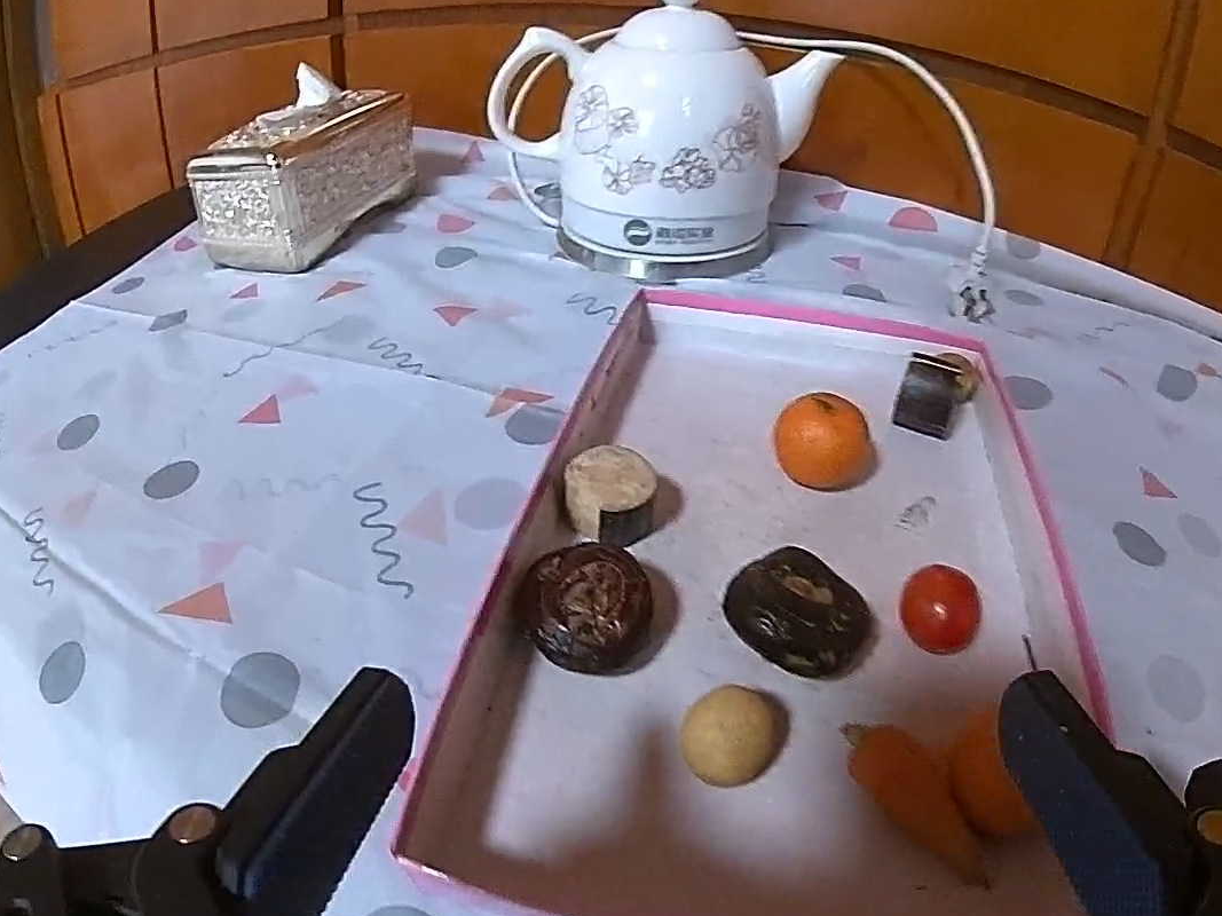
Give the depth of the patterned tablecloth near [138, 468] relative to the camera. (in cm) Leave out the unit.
26.9

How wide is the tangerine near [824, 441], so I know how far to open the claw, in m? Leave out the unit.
0.040

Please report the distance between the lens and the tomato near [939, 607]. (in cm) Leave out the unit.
22.0

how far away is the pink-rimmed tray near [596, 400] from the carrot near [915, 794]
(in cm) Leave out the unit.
20.5

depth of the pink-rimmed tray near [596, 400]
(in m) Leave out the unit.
0.303

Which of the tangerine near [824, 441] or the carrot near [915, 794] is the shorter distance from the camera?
carrot

